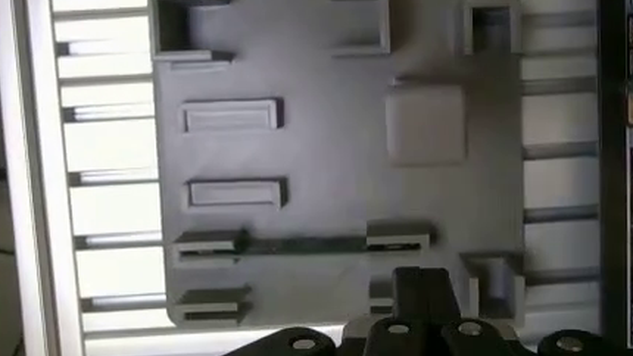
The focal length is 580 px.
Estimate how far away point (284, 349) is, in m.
0.098
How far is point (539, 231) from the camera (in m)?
0.354
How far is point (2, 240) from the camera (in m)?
1.244
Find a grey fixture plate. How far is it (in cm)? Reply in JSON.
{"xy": [340, 144], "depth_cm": 34.3}
